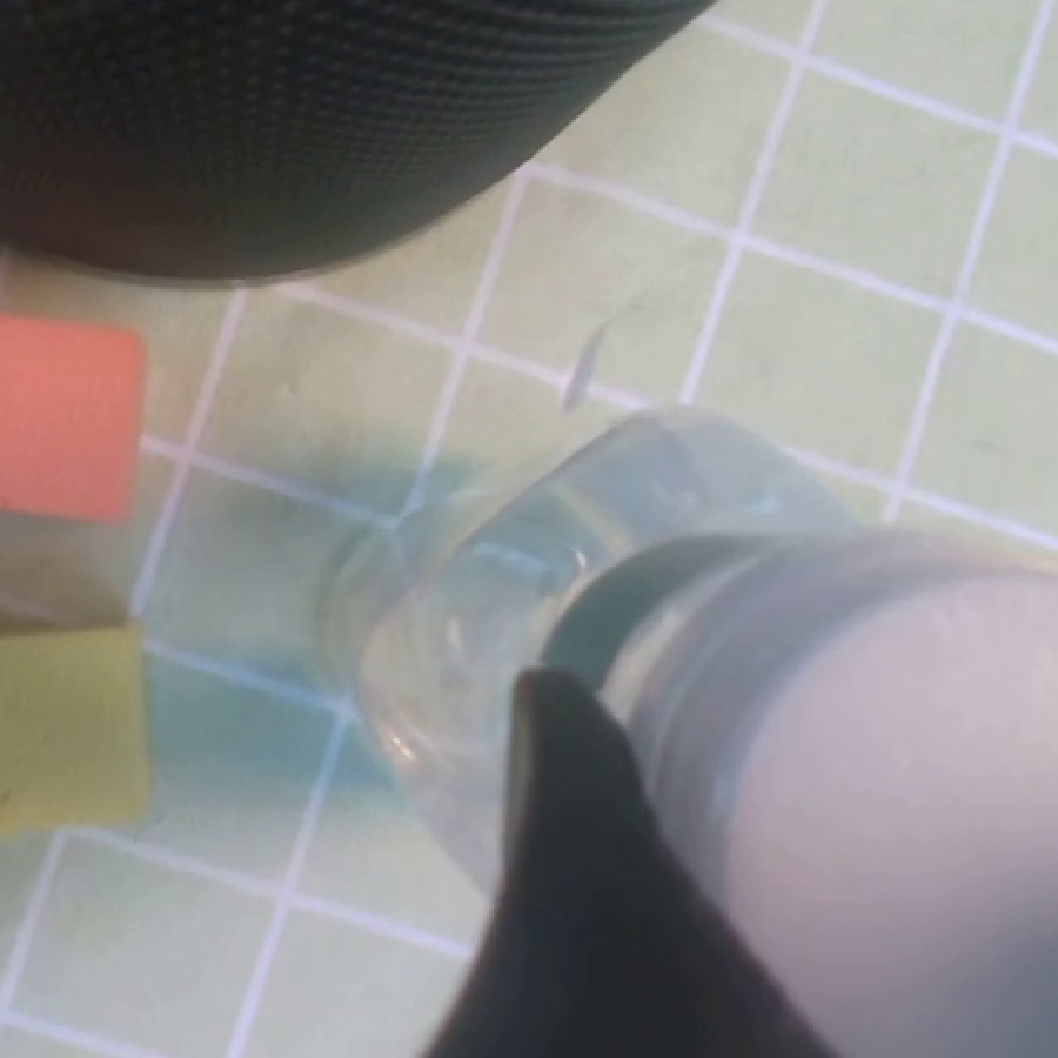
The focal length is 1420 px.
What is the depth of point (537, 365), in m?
0.30
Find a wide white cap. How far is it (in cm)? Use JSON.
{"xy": [939, 798], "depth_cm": 8.8}
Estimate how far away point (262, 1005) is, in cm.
29.9
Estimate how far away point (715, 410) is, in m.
0.30
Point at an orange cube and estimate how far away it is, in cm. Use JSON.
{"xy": [36, 414], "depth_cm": 26.3}
